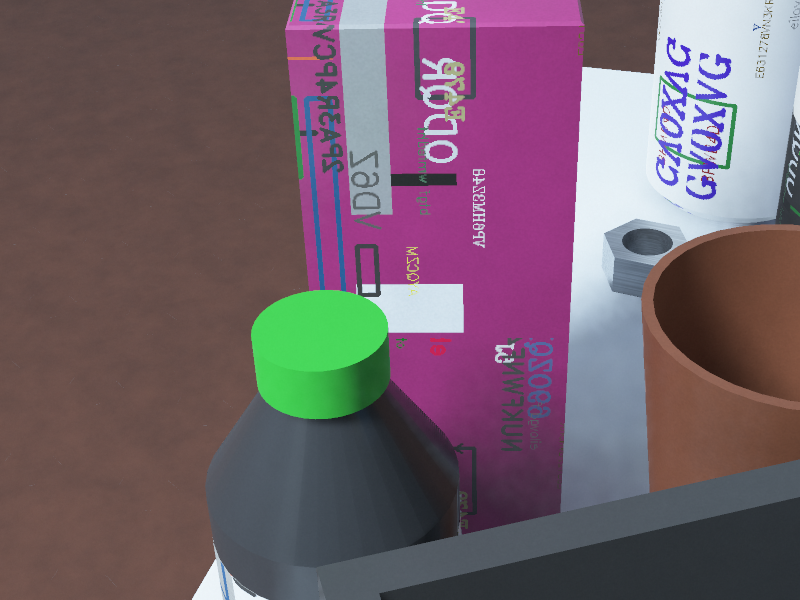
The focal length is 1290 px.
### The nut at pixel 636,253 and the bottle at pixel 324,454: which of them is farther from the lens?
nut

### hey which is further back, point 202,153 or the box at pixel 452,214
point 202,153

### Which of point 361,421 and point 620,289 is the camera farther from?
point 620,289

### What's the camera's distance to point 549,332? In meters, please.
0.344

